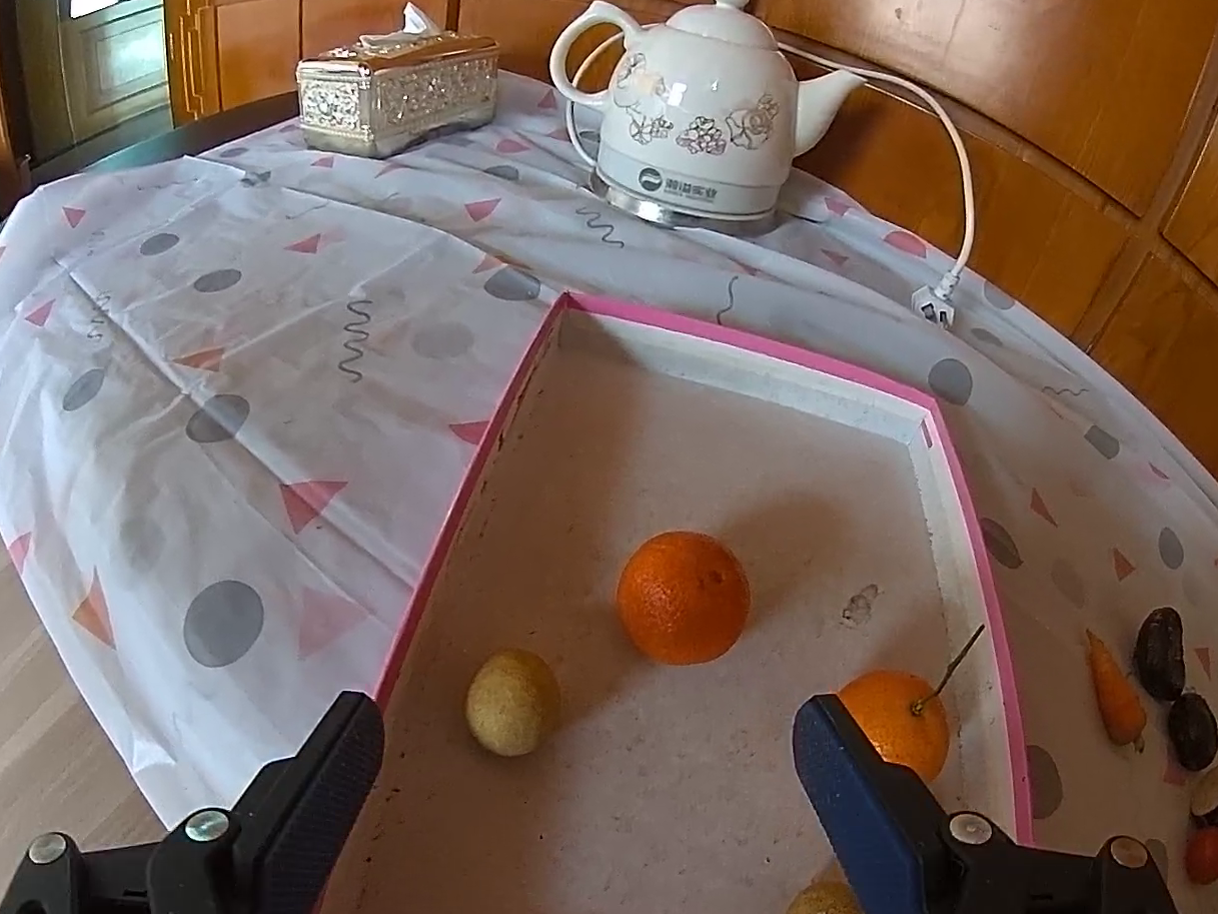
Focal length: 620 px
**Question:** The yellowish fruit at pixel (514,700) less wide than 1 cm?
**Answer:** No

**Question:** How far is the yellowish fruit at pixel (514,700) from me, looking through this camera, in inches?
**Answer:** 5.9 in

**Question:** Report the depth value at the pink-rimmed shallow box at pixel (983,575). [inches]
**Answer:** 7.7 in

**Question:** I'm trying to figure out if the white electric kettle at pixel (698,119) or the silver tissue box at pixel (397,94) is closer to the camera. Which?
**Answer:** The white electric kettle

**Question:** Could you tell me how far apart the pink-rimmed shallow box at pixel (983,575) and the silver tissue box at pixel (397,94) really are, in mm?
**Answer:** 547 mm

